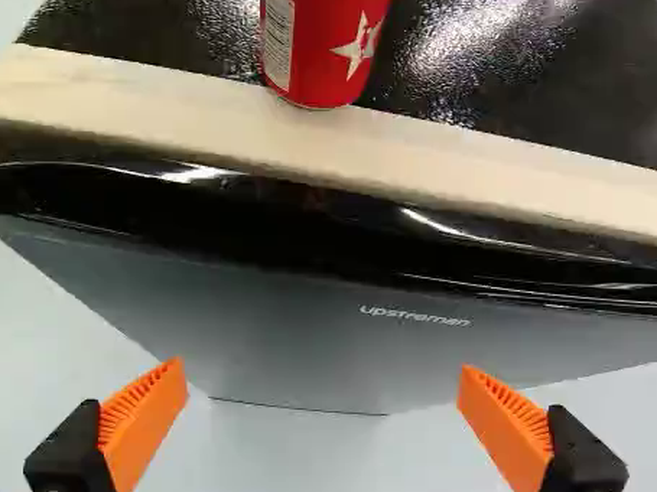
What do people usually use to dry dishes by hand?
A dish towel

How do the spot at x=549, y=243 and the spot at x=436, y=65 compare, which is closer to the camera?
The spot at x=549, y=243

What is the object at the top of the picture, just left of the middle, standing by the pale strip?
It is a red can with a pale star on it.

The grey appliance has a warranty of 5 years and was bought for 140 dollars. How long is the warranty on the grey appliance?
5 years

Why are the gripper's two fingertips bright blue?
They aren't blue; they're orange.

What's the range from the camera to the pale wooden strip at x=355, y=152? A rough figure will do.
8 inches

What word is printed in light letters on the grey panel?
upstreman

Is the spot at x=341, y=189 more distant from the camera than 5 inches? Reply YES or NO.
YES

